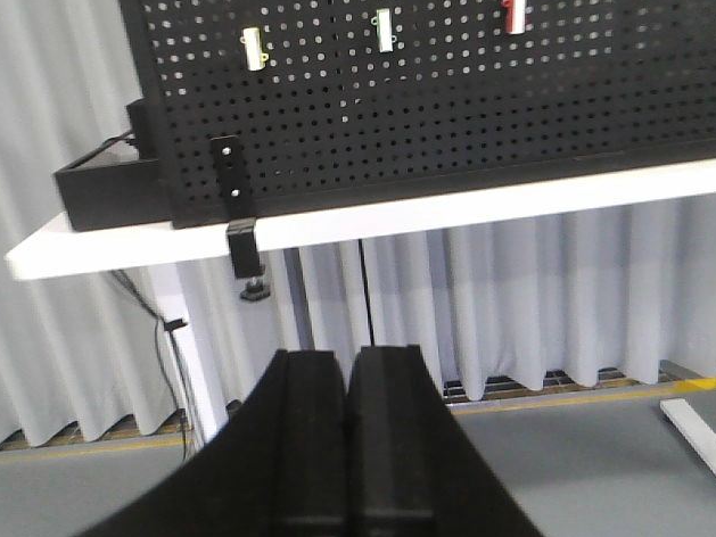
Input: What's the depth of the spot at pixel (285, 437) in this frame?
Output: 3.6 in, roughly.
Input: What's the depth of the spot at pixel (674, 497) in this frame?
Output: 49.2 in, roughly.
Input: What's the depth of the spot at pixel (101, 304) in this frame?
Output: 56.2 in, roughly.
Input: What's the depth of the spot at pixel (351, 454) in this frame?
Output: 3.5 in, roughly.
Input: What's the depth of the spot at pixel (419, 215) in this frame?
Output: 23.8 in, roughly.
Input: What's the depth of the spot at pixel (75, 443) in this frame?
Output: 63.0 in, roughly.
